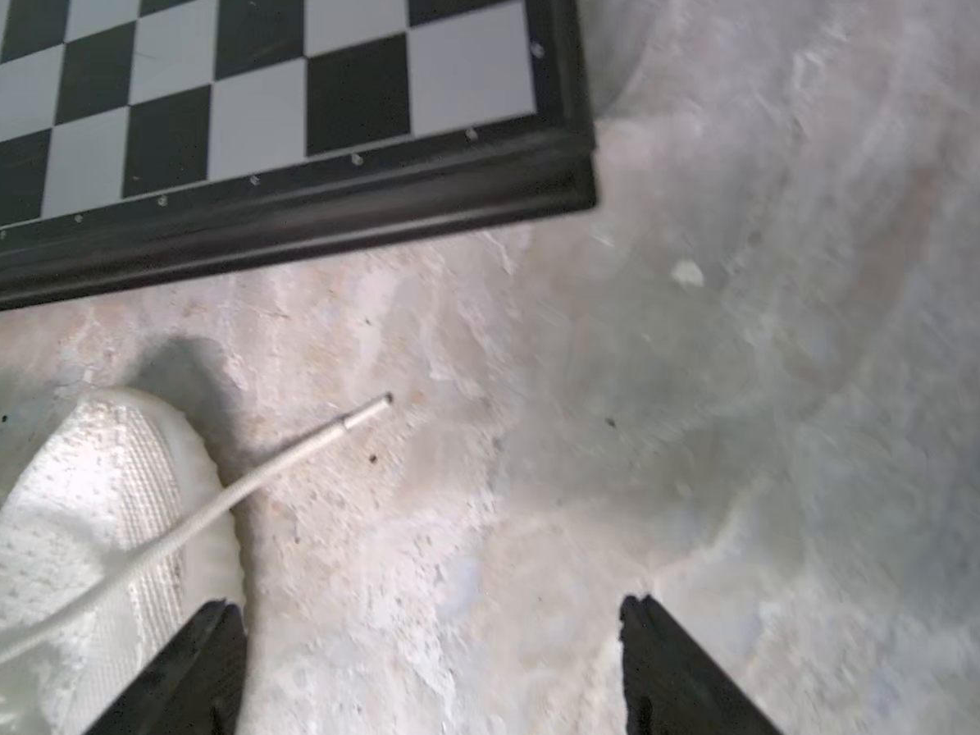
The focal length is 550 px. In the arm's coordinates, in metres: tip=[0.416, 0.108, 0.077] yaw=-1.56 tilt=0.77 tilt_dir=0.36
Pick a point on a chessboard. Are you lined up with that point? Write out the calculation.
Chessboard: at (254, 61)
Going straight down, the gripper lands at: (500, 559)
Offset right in the image: about -0.073 m
Offset up in the image: about 0.150 m
Image right, in the arm's axes = (cos(yaw), sin(yaw)) = (cos(-1.56), sin(-1.56)) = (0.011, -1.000)
Image up, in the arm's axes = (-sin(yaw), cos(yaw)) = (1.000, 0.011)
Move = offset right * image right + offset up * image up = -0.073 * (0.011, -1.000) + 0.150 * (1.000, 0.011) = (0.149, 0.075) m
Goal = tip + move = (0.416, 0.108) + (0.149, 0.075) = (0.565, 0.183) m
Length of the move = sqrt(0.149^2 + 0.075^2) = 0.167 m
Lined up (within 0.02 m)? 0.167 >= 0.02, so no
